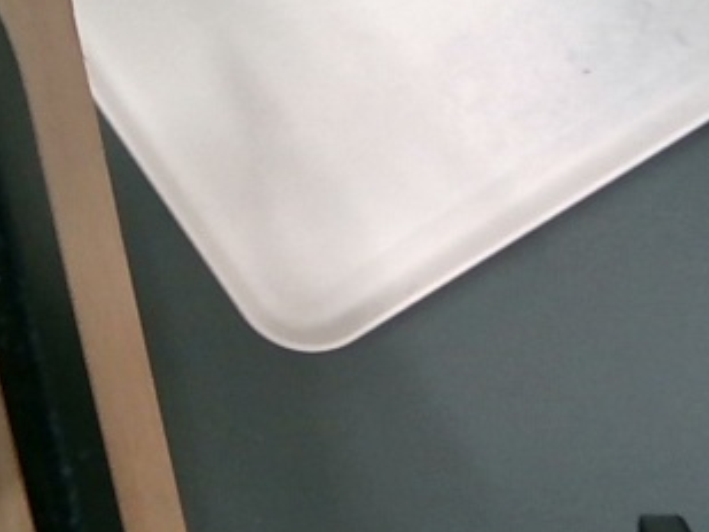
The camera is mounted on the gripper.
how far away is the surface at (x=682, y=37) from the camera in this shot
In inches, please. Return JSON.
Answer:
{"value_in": 13.6}
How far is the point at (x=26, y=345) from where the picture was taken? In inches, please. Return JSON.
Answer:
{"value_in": 4.5}
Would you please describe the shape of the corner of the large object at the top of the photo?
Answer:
The corner is smoothly rounded, with a fairly straight edge on each side.
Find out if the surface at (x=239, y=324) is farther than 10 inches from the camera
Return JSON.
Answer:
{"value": true}
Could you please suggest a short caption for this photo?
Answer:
Pale tray-like object on a dark surface
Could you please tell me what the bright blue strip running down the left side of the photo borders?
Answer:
The strip down the left side is actually tan or light brown rather than bright blue, and it borders the dark grey surface.
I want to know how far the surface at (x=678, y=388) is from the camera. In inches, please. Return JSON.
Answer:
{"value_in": 14.9}
